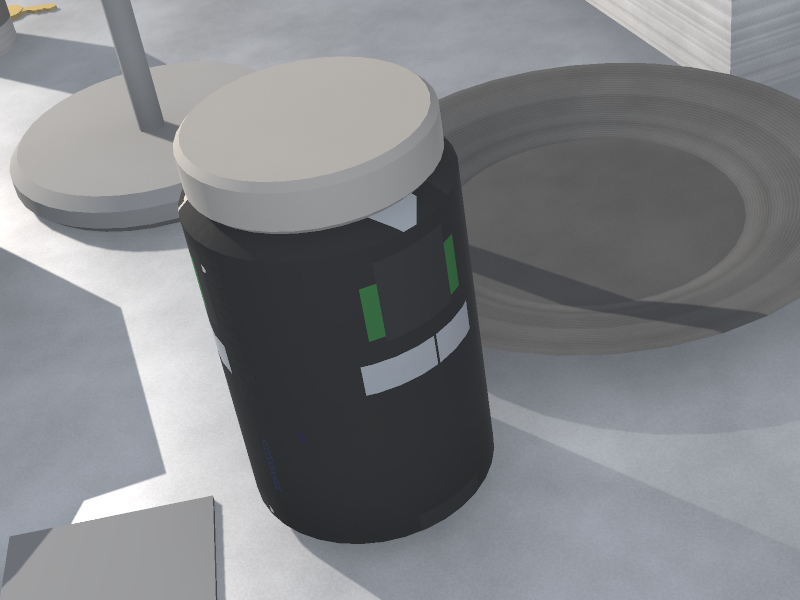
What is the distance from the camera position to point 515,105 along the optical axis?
0.55 meters

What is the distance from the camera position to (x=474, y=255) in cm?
47.7

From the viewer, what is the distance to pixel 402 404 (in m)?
0.34

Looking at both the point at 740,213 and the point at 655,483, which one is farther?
the point at 740,213

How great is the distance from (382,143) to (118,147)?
0.28m

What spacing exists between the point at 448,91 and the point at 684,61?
0.11m

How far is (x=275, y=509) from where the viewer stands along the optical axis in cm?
37.4

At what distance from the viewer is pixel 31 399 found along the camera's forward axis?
1.477ft

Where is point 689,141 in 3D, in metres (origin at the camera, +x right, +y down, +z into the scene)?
(0.120, -0.066, 0.519)

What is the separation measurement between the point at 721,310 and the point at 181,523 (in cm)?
18.8

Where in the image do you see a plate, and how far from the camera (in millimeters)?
(626, 205), 490 millimeters

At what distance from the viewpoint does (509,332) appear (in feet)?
1.38

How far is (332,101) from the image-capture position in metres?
0.33

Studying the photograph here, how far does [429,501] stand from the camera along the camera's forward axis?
14.17 inches

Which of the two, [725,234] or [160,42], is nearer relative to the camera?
[725,234]

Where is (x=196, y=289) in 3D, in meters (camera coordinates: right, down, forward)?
(-0.080, -0.004, 0.492)

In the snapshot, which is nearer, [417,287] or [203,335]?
[417,287]

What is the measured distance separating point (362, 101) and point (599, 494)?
0.14 metres
